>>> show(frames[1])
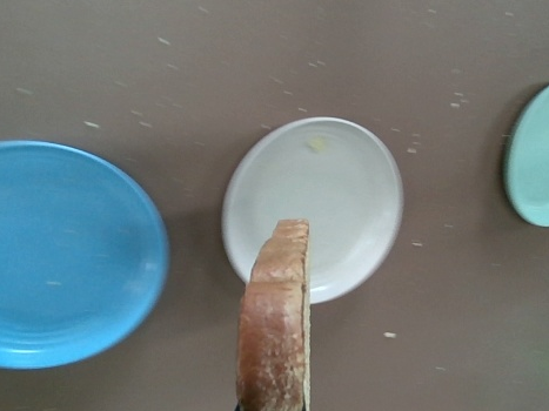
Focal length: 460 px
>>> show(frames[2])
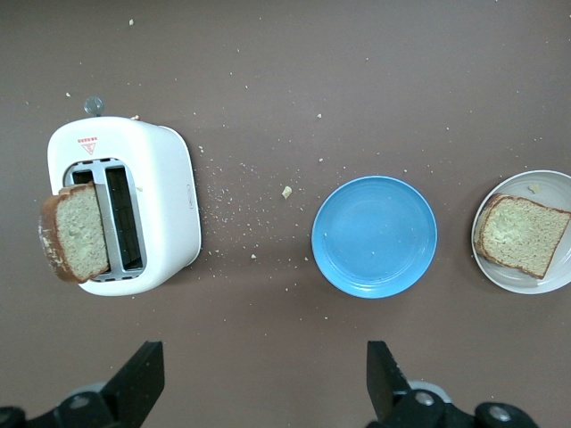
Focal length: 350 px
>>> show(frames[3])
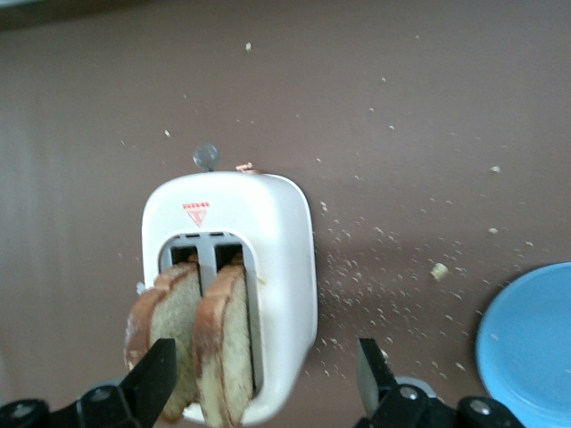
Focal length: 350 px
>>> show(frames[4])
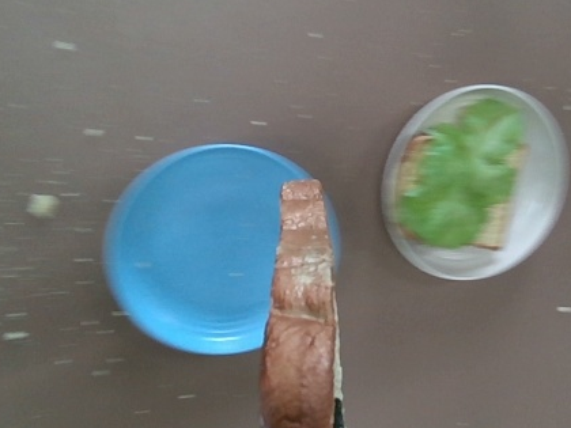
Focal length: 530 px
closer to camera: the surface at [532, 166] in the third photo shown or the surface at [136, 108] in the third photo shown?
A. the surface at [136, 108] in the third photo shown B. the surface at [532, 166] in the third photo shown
B

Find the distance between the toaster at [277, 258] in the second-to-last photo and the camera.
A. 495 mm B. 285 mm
B

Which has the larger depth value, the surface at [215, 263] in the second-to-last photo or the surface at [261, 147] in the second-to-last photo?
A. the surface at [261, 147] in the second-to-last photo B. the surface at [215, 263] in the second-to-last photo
A

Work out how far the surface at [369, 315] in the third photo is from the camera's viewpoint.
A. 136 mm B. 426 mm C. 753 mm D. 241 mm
B

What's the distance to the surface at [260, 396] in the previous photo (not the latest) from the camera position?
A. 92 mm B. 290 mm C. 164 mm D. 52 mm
B

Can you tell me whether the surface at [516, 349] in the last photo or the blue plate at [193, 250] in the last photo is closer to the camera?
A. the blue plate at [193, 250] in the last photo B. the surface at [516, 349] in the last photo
A

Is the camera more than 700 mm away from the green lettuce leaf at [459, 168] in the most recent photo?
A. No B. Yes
A

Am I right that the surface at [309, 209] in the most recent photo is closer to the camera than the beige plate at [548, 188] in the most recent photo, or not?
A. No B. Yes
B

